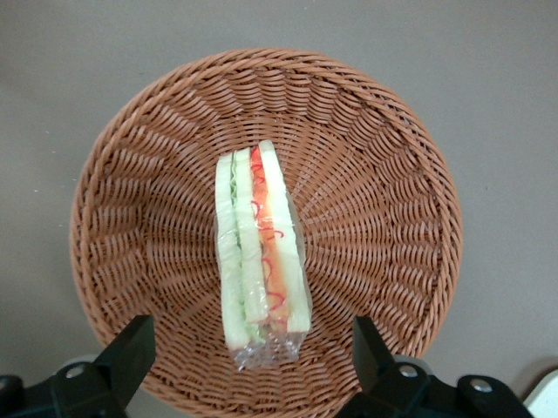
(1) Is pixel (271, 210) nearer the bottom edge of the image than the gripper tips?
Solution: no
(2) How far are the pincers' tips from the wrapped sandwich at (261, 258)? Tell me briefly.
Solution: approx 45 mm
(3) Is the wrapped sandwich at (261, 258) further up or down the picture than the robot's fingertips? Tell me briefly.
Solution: In the picture, the wrapped sandwich at (261, 258) appears further up.
